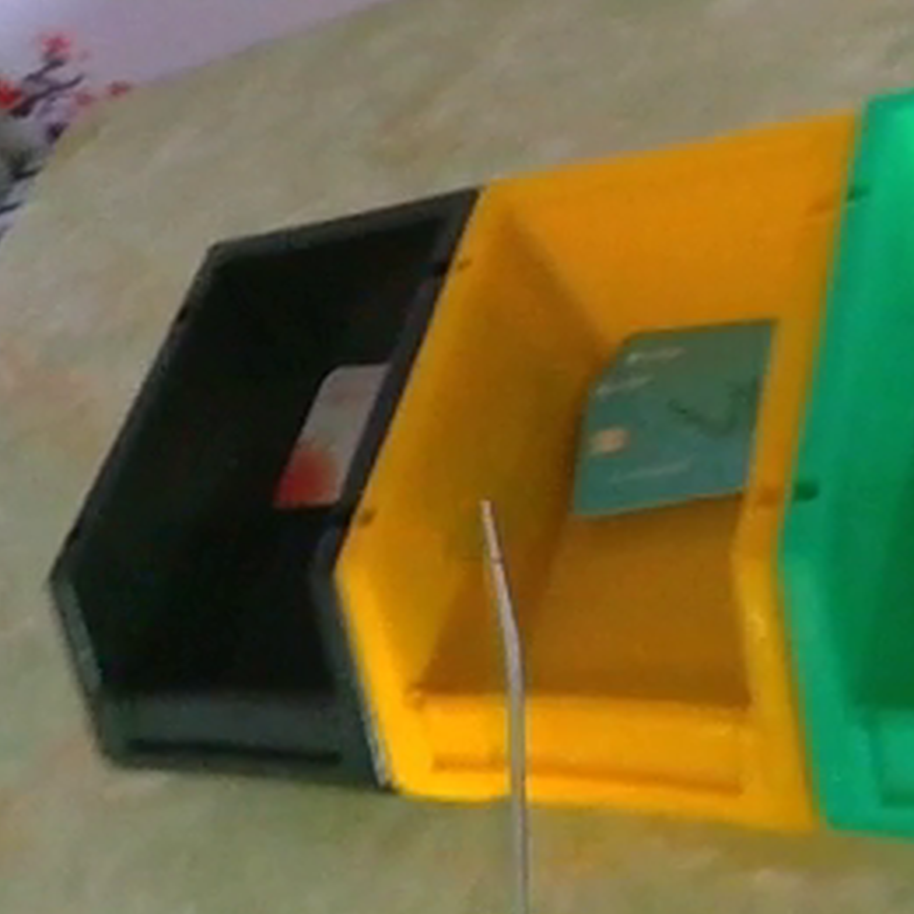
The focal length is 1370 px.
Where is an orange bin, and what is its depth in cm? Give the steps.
Position in the image: (649, 607)
Edges: (570, 800), (606, 163)
Span in pixels = √((606 - 570)² + (800 - 163)²) = 638 px
Real span ≈ 18.2 cm
Distance from the camera = focal length × real span / span in pixels = 1370 × 18.2 / 638 = 39.1 cm
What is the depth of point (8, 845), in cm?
48.6
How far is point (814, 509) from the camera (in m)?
0.290
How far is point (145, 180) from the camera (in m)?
0.737
